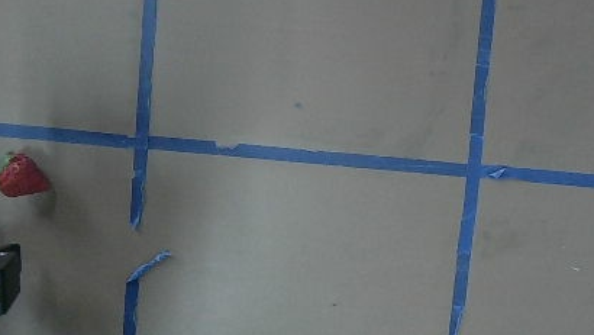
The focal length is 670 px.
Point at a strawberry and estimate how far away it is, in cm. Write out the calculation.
Location: (18, 177)
Edges: (21, 154), (21, 195)
Span in the image = 195 - 154 = 41 px
True span ≈ 2.9 cm
Depth = focal length · true span / span in the image = 670 · 2.9 / 41 = 47.4 cm
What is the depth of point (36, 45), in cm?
48.5
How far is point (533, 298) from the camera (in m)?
0.499
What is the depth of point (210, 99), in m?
0.487
